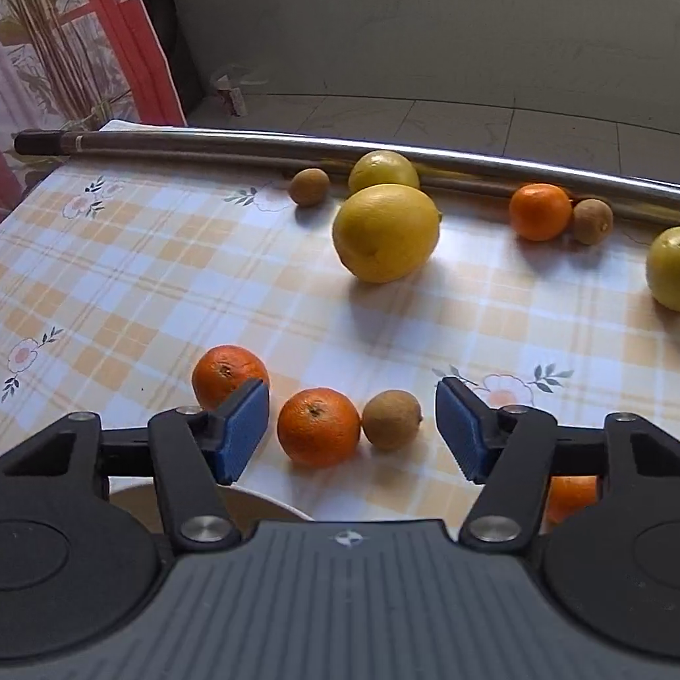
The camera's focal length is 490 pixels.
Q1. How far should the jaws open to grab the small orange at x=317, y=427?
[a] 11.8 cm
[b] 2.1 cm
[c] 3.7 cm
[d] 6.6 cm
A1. c

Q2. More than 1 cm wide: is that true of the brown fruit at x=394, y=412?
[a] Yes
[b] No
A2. a

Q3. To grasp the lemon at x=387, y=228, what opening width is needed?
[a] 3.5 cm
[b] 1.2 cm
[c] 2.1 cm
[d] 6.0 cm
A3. d

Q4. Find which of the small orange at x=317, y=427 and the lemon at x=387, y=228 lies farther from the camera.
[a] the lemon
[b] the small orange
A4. a

